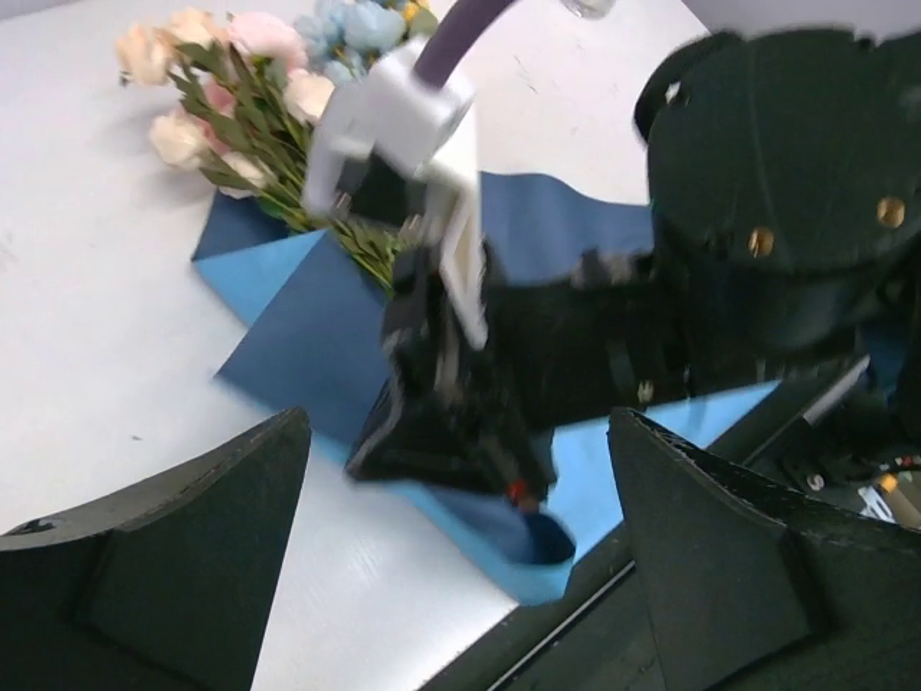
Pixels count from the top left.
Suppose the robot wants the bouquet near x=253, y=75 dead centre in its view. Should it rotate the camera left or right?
Left

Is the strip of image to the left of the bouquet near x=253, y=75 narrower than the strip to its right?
Yes

